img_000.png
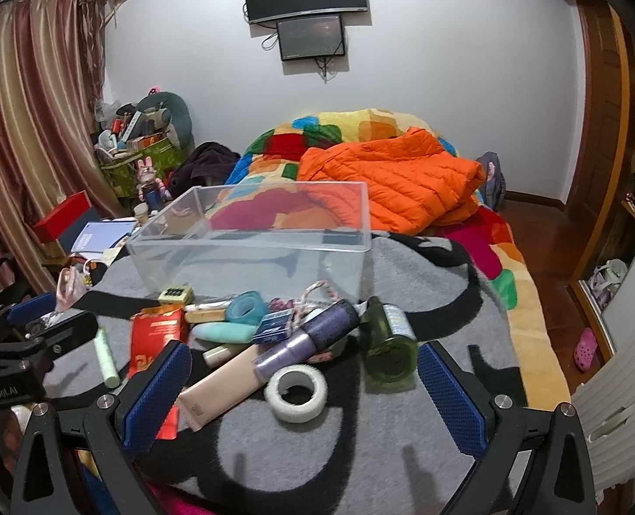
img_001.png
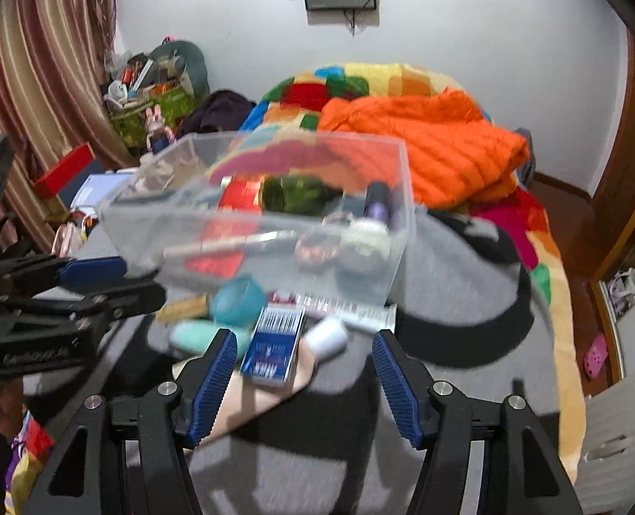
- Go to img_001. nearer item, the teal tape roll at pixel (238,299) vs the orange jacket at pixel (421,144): The teal tape roll.
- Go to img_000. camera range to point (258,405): 17.4 centimeters.
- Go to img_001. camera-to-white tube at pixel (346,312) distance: 17.6 centimeters.
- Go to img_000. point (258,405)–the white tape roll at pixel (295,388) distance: 3.2 centimeters.
